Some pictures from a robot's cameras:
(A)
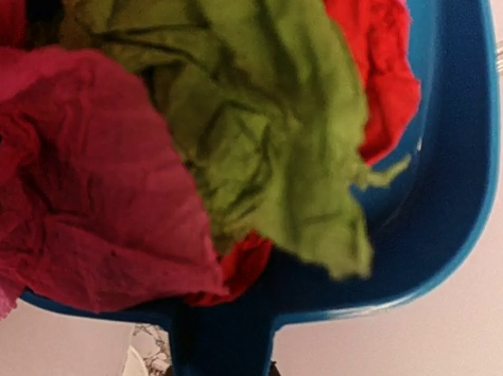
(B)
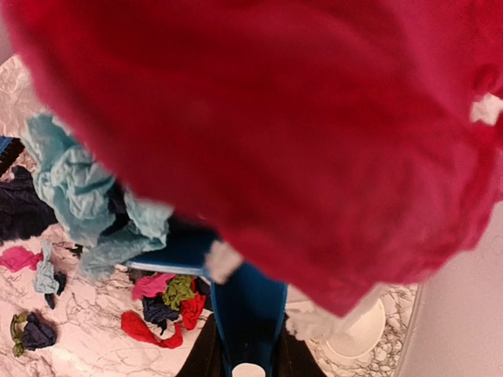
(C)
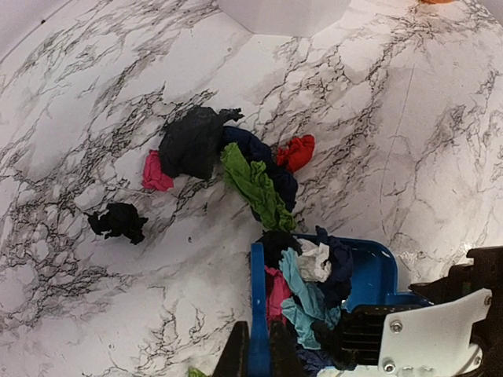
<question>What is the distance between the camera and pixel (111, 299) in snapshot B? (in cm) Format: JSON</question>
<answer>{"answer_cm": 35.1}</answer>
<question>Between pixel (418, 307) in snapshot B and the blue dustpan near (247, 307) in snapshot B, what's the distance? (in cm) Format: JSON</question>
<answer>{"answer_cm": 56.3}</answer>
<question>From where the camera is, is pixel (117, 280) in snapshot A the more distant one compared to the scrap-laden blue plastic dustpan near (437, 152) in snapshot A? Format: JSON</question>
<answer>{"answer": false}</answer>
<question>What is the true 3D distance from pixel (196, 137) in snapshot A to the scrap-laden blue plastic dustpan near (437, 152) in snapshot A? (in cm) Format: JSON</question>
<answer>{"answer_cm": 5.9}</answer>
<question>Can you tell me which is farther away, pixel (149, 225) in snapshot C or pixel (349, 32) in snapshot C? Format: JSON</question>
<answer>{"answer": "pixel (349, 32) in snapshot C"}</answer>
